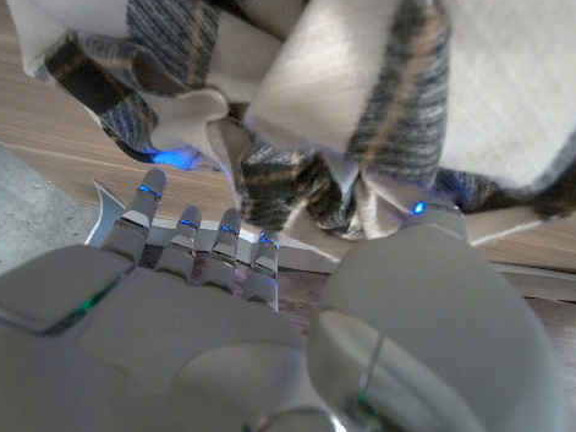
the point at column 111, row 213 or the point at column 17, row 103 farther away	the point at column 111, row 213
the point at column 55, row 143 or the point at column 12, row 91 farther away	the point at column 55, row 143
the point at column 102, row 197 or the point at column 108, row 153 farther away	the point at column 102, row 197
